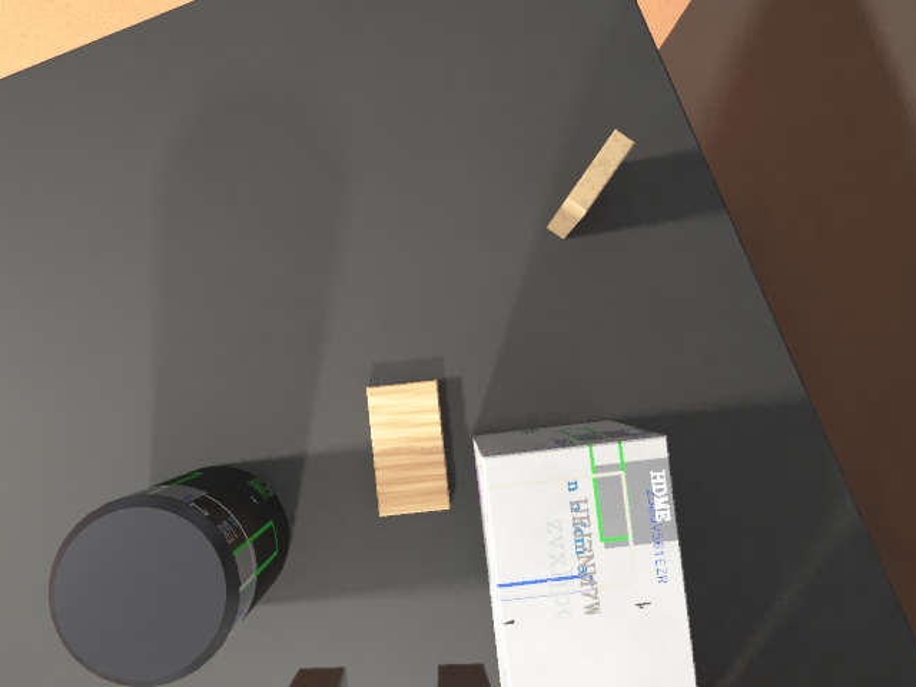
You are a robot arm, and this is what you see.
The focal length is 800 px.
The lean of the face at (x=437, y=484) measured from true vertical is 90°.
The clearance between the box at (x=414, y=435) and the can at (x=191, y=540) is 5 centimetres.
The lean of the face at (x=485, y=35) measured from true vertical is 90°.
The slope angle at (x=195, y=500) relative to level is 89°.
